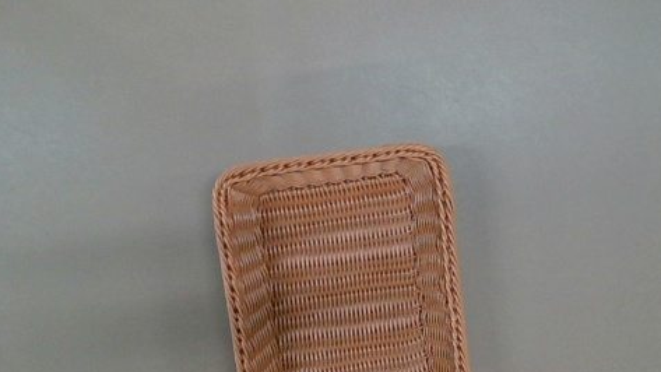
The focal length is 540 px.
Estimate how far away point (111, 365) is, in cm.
63.2
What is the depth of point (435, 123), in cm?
60.9
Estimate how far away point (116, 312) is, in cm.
62.7
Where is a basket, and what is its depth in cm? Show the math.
Location: (235, 313)
Endpoints: (231, 325), (460, 295)
Apparent size = √((460 - 231)² + (325 - 295)²) = 231 px
Actual size ≈ 24.3 cm
Depth = focal length × actual size / apparent size = 540 × 24.3 / 231 = 56.8 cm
